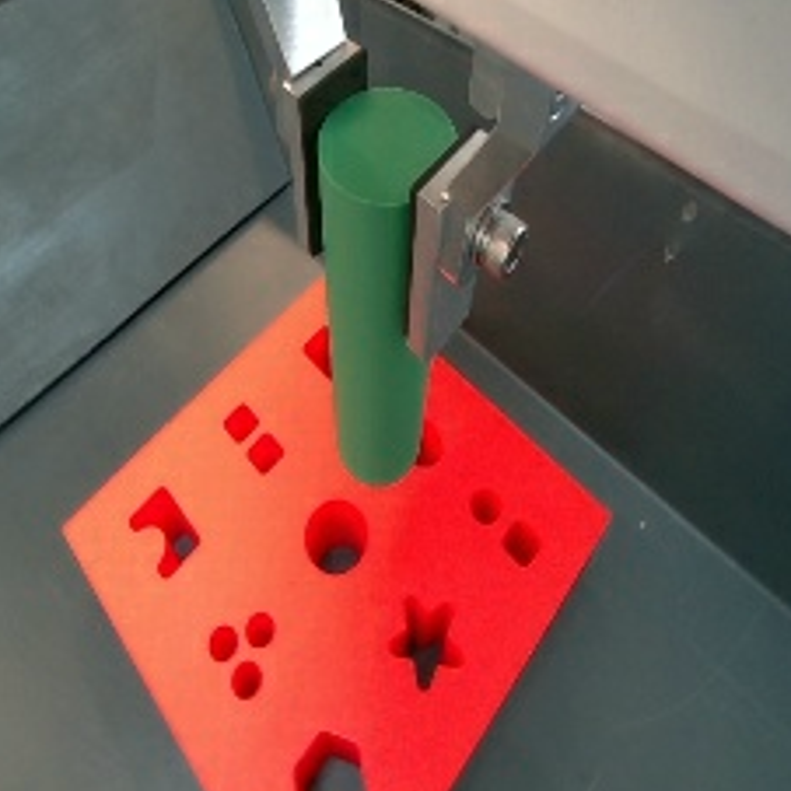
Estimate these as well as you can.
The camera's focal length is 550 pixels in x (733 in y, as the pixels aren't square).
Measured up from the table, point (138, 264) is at 1.9 centimetres.
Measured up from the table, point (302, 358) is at 4.9 centimetres.
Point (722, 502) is 2.4 centimetres above the table.
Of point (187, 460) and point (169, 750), point (169, 750) is lower.
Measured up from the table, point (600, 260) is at 9.0 centimetres.
